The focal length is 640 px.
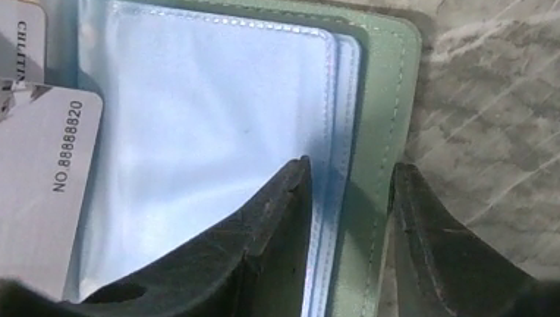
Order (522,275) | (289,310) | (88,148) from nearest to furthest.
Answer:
(522,275), (289,310), (88,148)

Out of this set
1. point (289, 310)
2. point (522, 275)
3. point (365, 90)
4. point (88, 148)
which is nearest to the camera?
point (522, 275)

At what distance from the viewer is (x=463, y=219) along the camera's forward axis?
153 mm

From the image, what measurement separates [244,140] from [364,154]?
0.097 ft

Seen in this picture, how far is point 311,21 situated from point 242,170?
0.135 feet

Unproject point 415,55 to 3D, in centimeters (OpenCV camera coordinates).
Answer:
(3.1, -2.4, 14.2)

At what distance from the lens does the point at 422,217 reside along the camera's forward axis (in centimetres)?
10.3

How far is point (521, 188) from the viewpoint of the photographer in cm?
14.6

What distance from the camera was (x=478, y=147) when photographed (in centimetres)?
14.6

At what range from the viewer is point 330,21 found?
0.146 metres

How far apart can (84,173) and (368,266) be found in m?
0.075

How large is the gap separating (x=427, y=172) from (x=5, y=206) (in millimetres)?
103

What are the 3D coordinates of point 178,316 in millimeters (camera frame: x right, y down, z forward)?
(-9, 14, 61)

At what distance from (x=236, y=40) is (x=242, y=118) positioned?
0.062 feet

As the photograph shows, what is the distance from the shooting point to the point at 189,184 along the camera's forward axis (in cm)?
16.7

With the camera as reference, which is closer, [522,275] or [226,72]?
[522,275]

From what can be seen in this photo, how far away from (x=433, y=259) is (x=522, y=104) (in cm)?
6.8

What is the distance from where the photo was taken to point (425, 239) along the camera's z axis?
93 millimetres

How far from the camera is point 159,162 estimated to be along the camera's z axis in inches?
6.61

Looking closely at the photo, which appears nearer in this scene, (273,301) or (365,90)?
(273,301)

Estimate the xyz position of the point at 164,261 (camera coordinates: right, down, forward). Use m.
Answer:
(-0.015, 0.014, 0.091)

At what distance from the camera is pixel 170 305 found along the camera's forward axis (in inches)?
2.76

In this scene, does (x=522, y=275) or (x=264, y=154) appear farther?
(x=264, y=154)
